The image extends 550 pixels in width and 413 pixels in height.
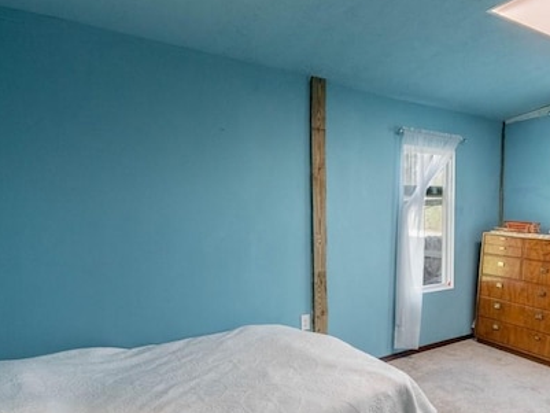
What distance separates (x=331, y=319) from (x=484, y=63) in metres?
2.29

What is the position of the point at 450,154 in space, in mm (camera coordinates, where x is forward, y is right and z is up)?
(3730, 1713, 502)

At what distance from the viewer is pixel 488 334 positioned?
3.74 m

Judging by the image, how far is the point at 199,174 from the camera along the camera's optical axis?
8.75 ft

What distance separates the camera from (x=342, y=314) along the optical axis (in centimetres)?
318

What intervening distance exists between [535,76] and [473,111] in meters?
0.81

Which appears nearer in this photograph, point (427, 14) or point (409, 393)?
point (409, 393)

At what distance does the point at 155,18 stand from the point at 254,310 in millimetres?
1889

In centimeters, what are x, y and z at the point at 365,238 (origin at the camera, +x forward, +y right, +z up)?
(331, 78, -27)

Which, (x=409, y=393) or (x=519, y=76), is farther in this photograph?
(x=519, y=76)

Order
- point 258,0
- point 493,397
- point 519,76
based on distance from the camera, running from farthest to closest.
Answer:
1. point 519,76
2. point 493,397
3. point 258,0

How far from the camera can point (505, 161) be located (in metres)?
4.18

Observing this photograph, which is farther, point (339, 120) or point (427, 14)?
point (339, 120)

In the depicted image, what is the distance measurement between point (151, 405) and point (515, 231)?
3586 mm

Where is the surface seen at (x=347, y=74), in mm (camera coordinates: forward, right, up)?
(3051, 565, 987)

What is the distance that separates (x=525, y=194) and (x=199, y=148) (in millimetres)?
3408

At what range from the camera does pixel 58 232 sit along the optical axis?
7.54 ft

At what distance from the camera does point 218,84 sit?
9.01 feet

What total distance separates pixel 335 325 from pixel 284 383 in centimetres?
149

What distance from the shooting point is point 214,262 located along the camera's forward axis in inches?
106

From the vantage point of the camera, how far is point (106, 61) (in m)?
2.44

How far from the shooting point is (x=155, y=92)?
8.40ft

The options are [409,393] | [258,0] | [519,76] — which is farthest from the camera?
[519,76]
